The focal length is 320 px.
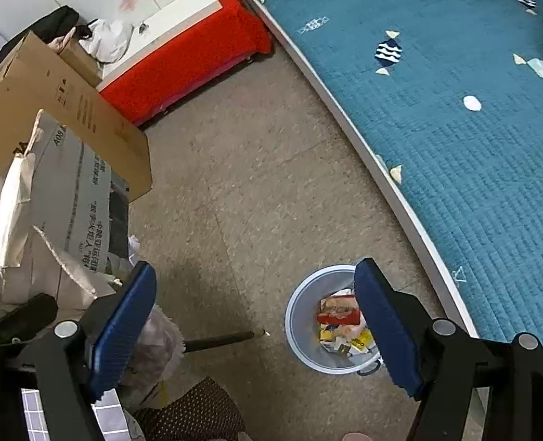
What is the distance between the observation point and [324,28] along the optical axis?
29.89 inches

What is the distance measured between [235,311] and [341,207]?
485 mm

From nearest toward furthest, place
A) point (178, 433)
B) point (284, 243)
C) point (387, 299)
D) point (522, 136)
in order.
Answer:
point (387, 299)
point (522, 136)
point (178, 433)
point (284, 243)

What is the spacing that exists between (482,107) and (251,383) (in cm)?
96.3

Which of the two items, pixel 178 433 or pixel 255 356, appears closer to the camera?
pixel 178 433

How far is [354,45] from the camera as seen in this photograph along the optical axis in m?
0.699

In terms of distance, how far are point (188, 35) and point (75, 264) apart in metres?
1.292

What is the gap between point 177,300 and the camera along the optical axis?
111.5cm

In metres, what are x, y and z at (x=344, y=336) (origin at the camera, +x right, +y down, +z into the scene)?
(0.198, 0.321, 0.825)

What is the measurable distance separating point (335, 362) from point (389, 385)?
0.205 metres

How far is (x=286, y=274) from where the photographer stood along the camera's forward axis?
1.013 m

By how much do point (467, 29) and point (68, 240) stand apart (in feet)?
2.936

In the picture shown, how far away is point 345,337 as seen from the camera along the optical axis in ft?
2.694

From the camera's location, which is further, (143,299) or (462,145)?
(462,145)

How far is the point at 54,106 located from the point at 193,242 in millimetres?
719

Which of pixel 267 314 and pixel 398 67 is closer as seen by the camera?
pixel 398 67

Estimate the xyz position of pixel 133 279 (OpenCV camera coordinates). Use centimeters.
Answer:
(-4.5, 2.0, 9.9)

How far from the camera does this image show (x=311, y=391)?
849 mm

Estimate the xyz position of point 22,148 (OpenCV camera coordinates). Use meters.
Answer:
(-0.926, -0.237, 0.906)

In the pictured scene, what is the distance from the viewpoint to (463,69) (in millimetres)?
566

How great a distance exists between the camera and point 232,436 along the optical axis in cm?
70.9

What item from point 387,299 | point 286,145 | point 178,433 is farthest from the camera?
point 286,145

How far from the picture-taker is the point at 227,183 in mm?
1224
